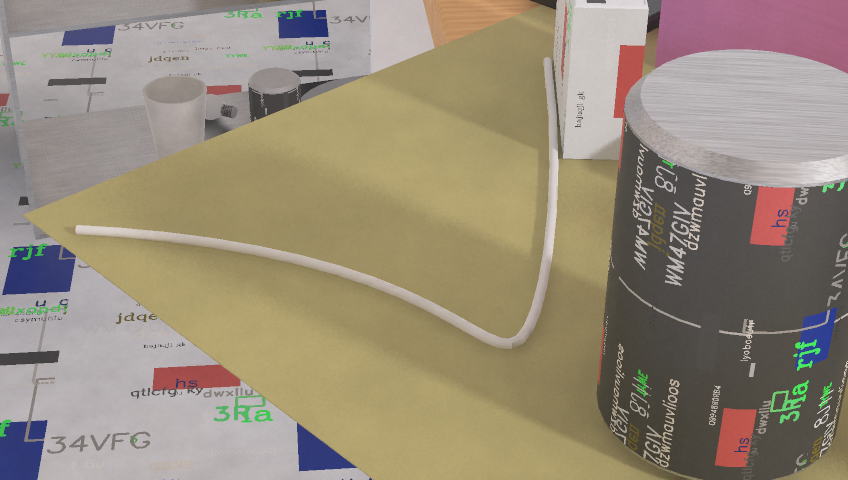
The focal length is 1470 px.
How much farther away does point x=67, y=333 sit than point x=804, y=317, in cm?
122.4
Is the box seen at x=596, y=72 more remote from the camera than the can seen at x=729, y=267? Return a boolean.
True
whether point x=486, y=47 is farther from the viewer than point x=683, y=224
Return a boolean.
True
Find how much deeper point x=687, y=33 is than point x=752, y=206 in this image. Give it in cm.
26.8
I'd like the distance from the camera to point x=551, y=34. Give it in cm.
69.3
